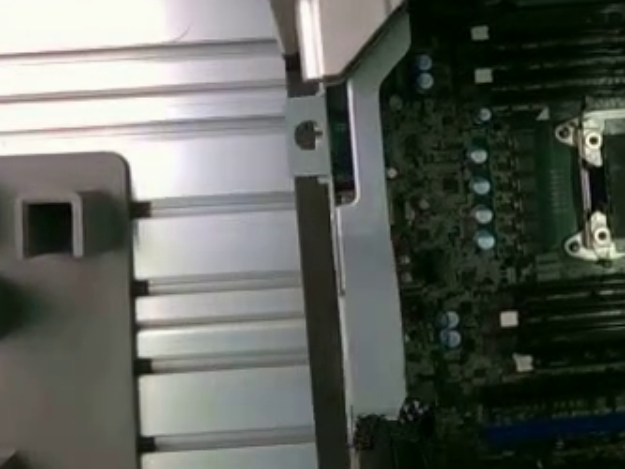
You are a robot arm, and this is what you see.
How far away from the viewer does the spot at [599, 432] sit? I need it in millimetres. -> Looks like 354 millimetres.
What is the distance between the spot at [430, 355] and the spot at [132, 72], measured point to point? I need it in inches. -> The distance is about 8.1 inches.
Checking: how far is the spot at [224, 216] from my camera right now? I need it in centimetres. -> Its depth is about 38.4 centimetres.
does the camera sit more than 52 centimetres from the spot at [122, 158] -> no
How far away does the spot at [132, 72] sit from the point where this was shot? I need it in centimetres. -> 37.9 centimetres from the camera.
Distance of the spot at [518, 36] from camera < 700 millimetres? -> yes
